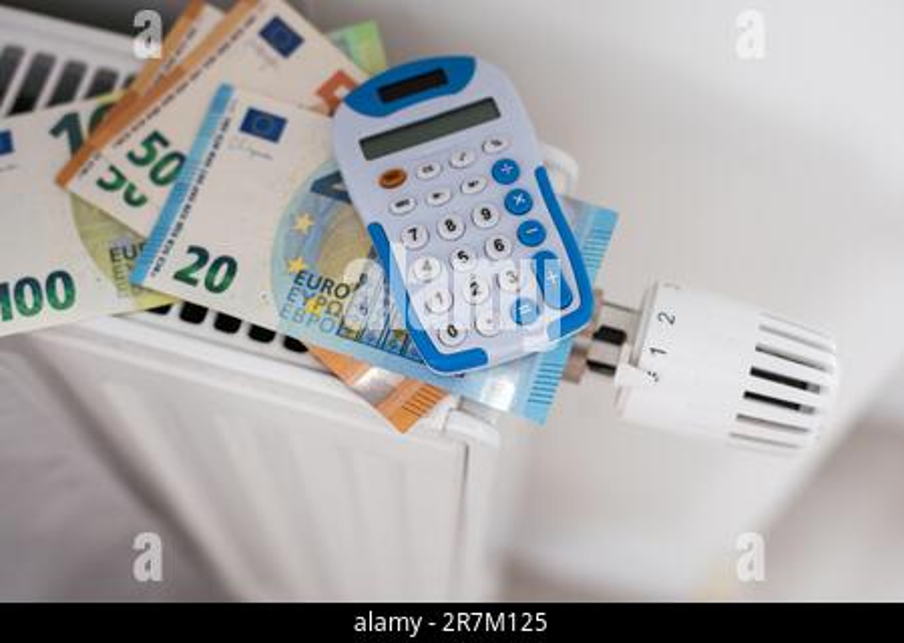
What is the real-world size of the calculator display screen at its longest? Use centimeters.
4.8
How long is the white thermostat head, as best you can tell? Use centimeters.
7.1
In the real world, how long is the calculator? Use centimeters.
10.2
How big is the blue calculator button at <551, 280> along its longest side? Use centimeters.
2.0
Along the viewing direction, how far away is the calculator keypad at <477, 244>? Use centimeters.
42.2
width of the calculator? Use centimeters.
6.0
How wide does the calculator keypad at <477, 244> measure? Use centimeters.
4.7
